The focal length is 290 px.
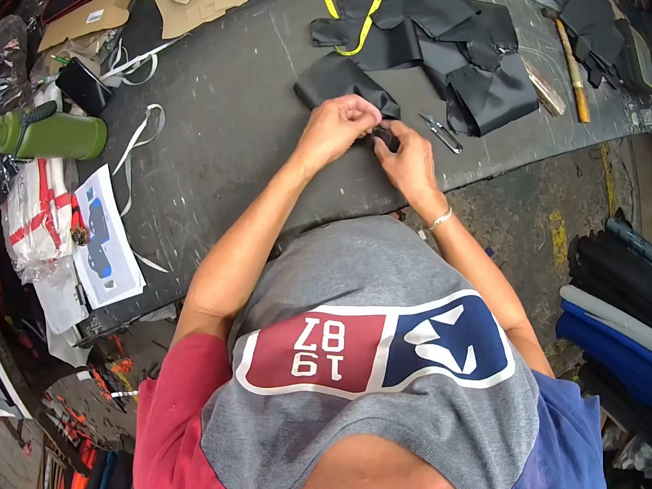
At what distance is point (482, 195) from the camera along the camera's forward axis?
137.4 centimetres

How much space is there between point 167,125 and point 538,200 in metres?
1.80

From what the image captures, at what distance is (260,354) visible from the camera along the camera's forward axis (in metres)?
0.24

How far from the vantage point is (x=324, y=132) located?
0.35 metres

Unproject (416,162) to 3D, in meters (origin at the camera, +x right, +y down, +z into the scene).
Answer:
(0.124, -0.116, 0.387)

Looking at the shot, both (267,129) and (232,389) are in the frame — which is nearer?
(232,389)

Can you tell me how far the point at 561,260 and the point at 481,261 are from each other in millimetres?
1730

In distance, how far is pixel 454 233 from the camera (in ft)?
1.23

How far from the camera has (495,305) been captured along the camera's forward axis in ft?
1.11

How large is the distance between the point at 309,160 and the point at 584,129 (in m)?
0.68

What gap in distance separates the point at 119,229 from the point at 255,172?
0.32m

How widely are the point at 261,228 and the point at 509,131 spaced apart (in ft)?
1.66

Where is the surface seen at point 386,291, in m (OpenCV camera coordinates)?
(0.062, 0.048, 0.298)

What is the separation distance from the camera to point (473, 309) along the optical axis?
0.822 ft

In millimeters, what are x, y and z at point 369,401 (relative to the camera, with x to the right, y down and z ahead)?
(27, 104, 173)

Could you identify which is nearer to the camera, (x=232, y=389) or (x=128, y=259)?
(x=232, y=389)

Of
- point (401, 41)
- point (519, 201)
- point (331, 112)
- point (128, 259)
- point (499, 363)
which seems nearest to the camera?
point (499, 363)

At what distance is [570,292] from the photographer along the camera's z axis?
4.711 ft

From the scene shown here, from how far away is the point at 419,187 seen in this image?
0.39 m

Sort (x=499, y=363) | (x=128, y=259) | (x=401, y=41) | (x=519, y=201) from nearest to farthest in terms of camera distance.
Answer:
(x=499, y=363) < (x=401, y=41) < (x=128, y=259) < (x=519, y=201)

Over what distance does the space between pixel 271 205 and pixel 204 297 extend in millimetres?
140

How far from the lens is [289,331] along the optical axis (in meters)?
0.27

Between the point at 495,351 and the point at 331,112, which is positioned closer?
the point at 495,351
